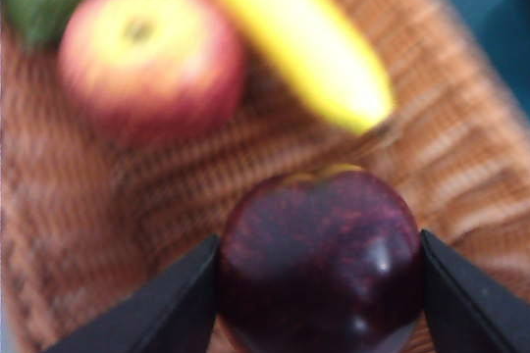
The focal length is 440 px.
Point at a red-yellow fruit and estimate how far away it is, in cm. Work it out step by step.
Location: (147, 55)
Opposite edges: (61, 80), (236, 30)
Apparent span = √((236 - 61)² + (80 - 30)²) = 182 px
Real span ≈ 6.9 cm
Distance = focal length × real span / apparent span = 440 × 6.9 / 182 = 16.7 cm
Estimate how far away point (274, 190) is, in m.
0.12
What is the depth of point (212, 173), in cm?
21.9
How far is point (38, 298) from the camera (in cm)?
15.1
